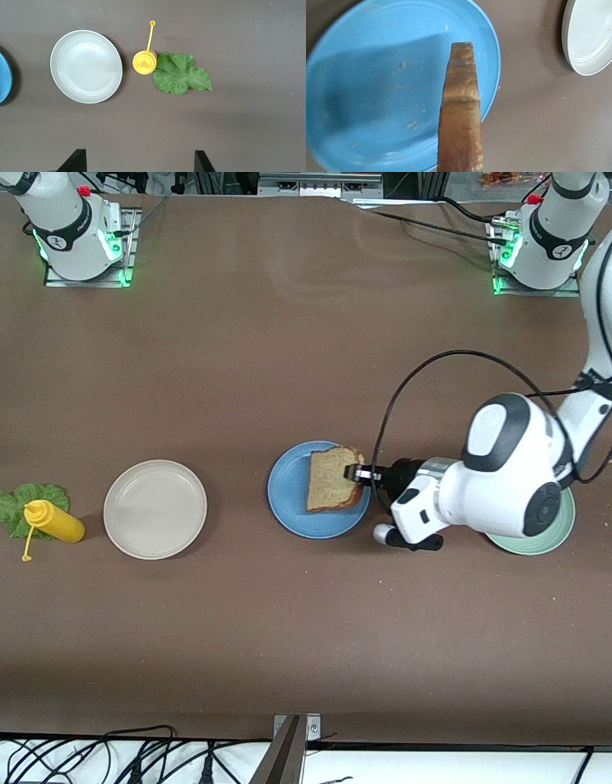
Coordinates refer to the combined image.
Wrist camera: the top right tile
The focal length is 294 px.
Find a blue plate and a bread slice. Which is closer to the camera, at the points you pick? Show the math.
Blue plate: at (371, 105), depth ≈ 26.1 cm
Bread slice: at (460, 149), depth ≈ 11.0 cm
Comparison: 11.0 < 26.1
Closer: bread slice
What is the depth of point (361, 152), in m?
0.270
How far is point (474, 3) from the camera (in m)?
0.273
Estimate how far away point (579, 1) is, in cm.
40.6
